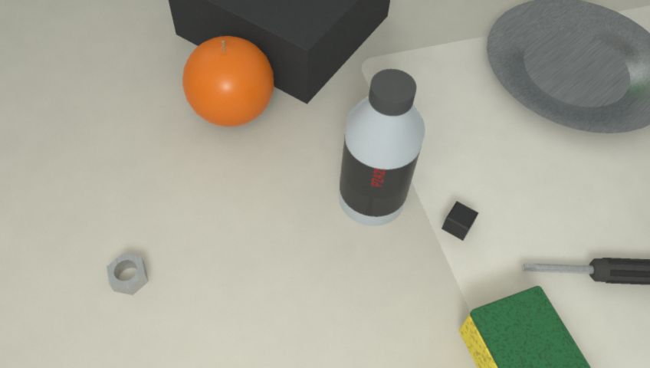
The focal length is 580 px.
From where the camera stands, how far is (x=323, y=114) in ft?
1.77

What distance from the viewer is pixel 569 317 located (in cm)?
43.8

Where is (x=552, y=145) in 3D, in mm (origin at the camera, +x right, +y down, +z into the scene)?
(206, -35, 529)

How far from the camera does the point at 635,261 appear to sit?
0.45 m

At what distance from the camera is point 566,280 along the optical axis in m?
0.46

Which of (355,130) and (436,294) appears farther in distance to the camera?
(436,294)

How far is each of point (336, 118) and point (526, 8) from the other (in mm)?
248

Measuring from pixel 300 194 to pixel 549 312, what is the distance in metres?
0.21

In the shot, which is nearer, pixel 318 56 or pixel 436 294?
pixel 436 294

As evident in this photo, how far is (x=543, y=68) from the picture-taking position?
1.894ft

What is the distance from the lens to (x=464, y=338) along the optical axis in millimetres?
419

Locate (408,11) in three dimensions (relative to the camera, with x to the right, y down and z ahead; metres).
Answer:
(0.090, -0.184, 0.623)

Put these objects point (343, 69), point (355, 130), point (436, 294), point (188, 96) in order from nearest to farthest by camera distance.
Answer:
point (355, 130), point (436, 294), point (188, 96), point (343, 69)

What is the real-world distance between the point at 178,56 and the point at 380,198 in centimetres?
26.6

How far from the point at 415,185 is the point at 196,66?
20.8cm

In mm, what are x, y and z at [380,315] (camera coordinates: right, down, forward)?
(41, 98, 434)

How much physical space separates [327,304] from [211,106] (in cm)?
18.6

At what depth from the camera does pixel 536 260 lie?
46.4 cm

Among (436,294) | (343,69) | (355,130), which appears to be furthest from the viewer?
(343,69)

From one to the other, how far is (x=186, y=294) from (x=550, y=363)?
259 mm

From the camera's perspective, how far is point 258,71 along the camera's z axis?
0.48 meters

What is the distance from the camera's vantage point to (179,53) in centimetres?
57.6
